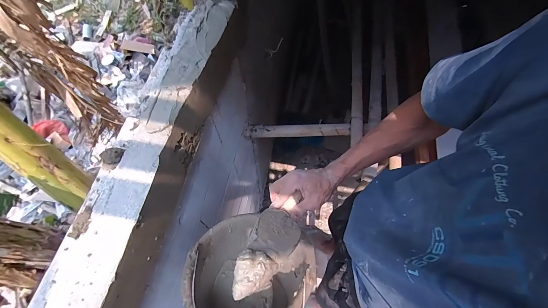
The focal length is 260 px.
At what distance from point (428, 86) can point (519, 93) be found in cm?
13.8

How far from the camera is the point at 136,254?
0.50m

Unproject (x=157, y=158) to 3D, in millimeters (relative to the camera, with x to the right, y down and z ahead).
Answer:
(-247, 9, 542)

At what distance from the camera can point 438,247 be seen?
293mm

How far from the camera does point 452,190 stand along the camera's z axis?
0.27 m

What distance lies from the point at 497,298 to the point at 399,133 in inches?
11.13

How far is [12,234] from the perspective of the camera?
1.76m

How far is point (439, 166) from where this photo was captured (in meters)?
0.30

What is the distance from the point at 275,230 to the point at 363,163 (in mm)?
199

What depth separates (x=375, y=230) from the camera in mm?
388

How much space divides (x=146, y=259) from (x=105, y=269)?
4.08 inches

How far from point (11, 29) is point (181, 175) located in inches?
51.64

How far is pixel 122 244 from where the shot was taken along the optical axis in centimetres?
46.0

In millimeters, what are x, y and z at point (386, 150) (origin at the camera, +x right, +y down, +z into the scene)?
(199, -7, 450)

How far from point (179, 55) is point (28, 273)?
89.34 inches

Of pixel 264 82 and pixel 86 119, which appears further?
pixel 264 82

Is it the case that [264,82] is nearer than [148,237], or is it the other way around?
[148,237]

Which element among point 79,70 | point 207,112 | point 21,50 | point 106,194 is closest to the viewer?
point 106,194

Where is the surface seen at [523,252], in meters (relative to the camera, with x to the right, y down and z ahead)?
(0.191, 0.075, 0.196)

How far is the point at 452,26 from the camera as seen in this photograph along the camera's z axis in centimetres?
160.6

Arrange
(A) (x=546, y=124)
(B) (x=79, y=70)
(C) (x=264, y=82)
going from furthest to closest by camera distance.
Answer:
(C) (x=264, y=82) > (B) (x=79, y=70) > (A) (x=546, y=124)

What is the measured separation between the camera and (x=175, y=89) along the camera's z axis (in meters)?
0.62

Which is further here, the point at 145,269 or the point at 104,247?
the point at 145,269
